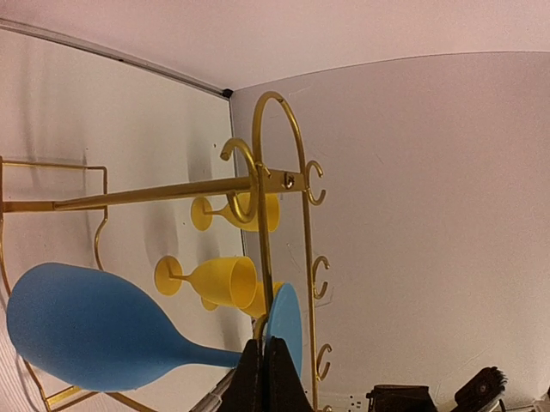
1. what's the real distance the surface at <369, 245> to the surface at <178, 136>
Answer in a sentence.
The Euclidean distance from the surface at <369, 245> to the surface at <178, 136> measures 51.8 cm.
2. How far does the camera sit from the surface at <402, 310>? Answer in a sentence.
Judging by eye, the surface at <402, 310> is 67.7 cm from the camera.
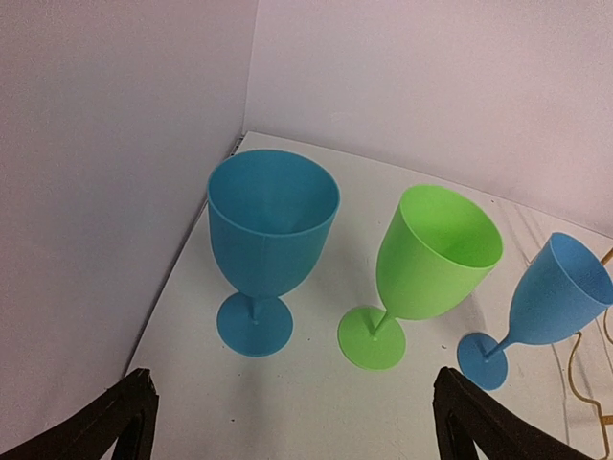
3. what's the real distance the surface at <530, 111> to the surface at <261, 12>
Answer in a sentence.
The Euclidean distance from the surface at <530, 111> to the surface at <261, 12> measures 50.8 cm.
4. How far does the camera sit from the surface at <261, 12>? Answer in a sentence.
Judging by eye, the surface at <261, 12> is 44.1 cm from the camera.
